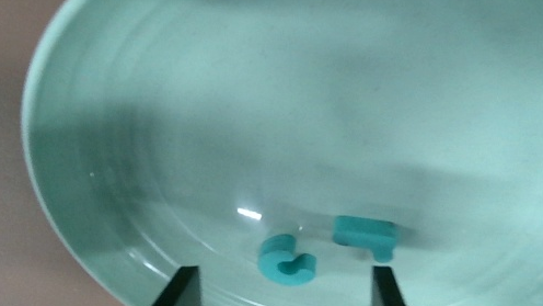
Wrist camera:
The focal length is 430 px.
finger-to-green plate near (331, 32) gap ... 9.9 cm
